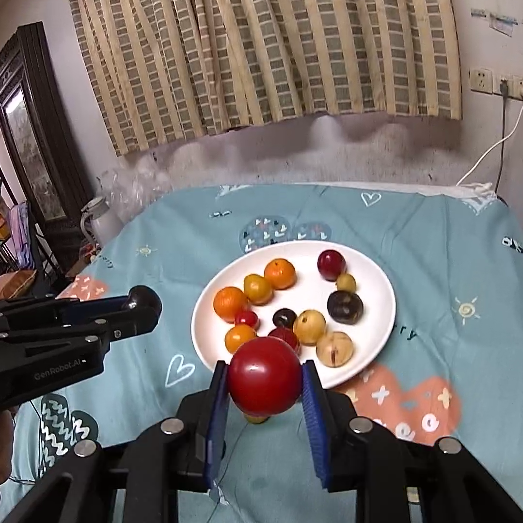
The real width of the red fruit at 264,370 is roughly 29 millimetres.
